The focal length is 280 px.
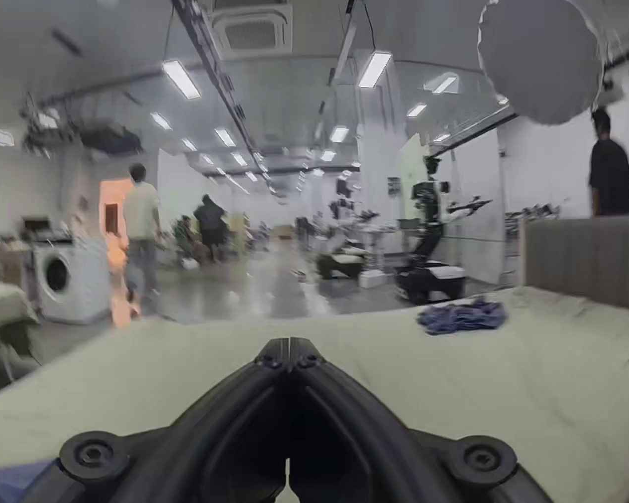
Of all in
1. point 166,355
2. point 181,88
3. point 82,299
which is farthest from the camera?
point 181,88

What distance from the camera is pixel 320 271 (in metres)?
4.454

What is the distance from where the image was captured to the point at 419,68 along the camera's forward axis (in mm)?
6393

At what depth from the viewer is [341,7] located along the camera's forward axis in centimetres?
416.3

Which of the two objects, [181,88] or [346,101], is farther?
[346,101]

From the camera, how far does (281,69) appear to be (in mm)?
6346

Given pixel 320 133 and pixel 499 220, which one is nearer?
pixel 499 220

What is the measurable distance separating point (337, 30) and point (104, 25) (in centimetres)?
506.2

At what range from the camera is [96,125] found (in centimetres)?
470.7

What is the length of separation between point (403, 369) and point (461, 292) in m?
2.453

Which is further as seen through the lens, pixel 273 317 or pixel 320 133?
pixel 320 133

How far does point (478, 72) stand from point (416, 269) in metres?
7.427

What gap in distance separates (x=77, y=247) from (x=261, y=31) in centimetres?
315.5

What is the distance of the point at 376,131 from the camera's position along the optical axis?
6.323 m

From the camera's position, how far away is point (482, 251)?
3.102 metres

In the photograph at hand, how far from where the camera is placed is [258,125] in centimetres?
797.9

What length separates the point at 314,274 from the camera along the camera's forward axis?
15.288ft

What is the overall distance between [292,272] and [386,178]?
3.194m

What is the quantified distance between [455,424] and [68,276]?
9.411 feet

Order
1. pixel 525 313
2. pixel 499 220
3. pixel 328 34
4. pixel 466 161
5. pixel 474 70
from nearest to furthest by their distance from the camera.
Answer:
pixel 525 313 → pixel 499 220 → pixel 466 161 → pixel 328 34 → pixel 474 70

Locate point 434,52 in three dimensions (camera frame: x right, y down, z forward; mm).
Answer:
(3232, -4969, 5665)

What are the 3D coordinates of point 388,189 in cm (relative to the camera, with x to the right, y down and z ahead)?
(173.5, -140.5, 634.2)

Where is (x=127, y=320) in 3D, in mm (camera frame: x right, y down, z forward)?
(-1769, 710, 2279)
